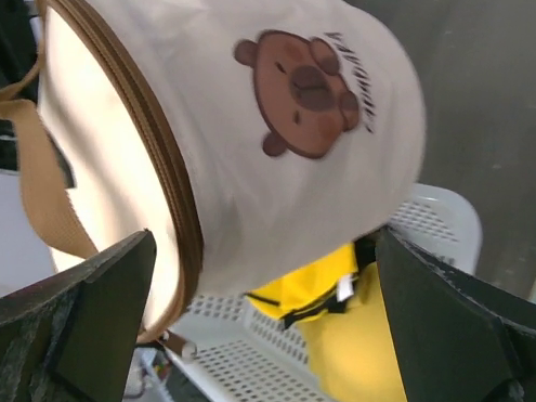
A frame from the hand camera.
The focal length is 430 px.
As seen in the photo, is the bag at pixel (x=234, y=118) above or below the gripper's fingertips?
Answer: Above
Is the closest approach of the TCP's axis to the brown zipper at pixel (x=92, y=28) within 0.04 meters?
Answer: No
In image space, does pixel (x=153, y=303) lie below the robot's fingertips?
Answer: Yes
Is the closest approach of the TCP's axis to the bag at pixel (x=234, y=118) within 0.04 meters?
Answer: Yes
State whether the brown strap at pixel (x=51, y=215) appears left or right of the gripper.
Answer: Left
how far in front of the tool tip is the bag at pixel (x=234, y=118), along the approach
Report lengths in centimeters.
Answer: ~4.0 centimeters
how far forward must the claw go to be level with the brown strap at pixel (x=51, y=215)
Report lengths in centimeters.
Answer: ~2.3 centimeters
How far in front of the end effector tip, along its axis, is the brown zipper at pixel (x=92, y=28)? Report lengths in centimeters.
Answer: ~5.1 centimeters
